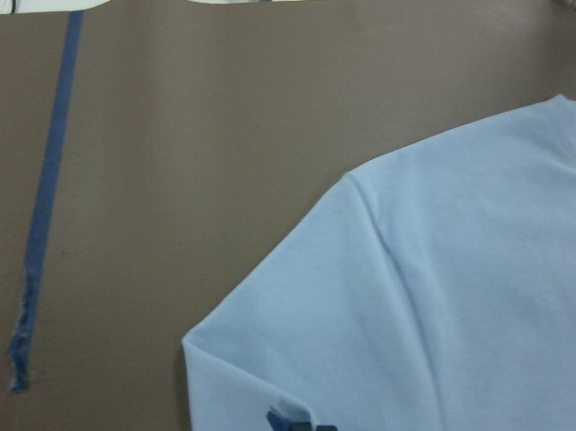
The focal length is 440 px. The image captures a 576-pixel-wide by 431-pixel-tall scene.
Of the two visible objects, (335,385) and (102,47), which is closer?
(335,385)

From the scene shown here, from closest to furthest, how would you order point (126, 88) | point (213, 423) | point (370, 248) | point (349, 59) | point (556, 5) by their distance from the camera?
point (213, 423) < point (370, 248) < point (126, 88) < point (349, 59) < point (556, 5)

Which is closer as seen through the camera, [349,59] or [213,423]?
[213,423]

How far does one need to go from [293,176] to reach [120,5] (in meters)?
0.19

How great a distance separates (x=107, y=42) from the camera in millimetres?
301

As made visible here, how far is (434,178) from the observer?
0.858 feet

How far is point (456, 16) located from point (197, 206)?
0.803 ft

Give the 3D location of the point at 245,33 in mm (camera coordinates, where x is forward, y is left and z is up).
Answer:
(312, 30, 129)

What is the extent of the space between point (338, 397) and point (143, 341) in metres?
0.09

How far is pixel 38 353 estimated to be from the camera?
20.3 centimetres

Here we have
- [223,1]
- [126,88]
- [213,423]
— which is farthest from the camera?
[223,1]

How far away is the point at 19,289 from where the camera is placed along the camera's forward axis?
0.713 ft

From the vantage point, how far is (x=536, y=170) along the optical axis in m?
0.27

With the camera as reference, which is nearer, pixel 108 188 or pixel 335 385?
pixel 335 385

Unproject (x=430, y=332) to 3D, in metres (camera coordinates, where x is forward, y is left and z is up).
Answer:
(0.218, -0.070, -0.058)

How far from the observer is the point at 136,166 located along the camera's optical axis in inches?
10.02

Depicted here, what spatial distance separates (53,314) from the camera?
212 mm

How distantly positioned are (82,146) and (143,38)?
96 mm

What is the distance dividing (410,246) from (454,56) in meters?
0.16

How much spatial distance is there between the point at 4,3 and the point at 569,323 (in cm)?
58.8

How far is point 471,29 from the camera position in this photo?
326 mm

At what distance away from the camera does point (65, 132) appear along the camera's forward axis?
10.37 inches

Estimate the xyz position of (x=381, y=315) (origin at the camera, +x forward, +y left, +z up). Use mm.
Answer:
(221, -47, -50)
